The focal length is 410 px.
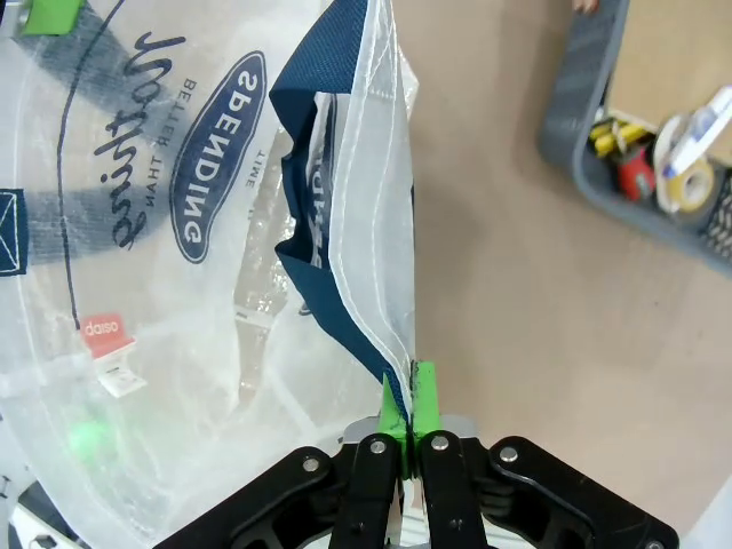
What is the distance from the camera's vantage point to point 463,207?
35.5cm

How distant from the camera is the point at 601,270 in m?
0.36

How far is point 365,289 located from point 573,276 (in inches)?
12.68

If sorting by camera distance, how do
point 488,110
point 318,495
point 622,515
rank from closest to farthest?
1. point 622,515
2. point 318,495
3. point 488,110

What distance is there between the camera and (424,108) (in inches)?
13.22

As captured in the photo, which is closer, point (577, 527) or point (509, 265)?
point (577, 527)

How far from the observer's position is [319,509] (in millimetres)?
99

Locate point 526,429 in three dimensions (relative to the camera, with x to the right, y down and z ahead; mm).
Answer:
(172, 158, 404)

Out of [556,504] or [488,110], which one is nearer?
[556,504]

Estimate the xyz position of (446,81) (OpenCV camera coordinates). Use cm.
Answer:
(7.0, -17.6, 33.0)

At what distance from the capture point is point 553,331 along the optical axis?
379 mm

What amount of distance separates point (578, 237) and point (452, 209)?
0.13 metres

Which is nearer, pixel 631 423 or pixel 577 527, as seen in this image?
pixel 577 527

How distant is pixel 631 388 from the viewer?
0.39 metres

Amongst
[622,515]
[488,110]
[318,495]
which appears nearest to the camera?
[622,515]

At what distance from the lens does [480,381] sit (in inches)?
15.39

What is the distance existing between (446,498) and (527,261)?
0.32 metres

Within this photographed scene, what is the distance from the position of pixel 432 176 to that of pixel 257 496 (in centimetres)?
30.8

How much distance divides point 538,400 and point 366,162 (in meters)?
0.38

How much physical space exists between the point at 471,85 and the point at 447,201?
0.357 feet

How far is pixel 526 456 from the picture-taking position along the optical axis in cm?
9.8

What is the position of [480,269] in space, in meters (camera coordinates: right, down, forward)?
(0.104, -0.012, 0.367)

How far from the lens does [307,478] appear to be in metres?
0.10
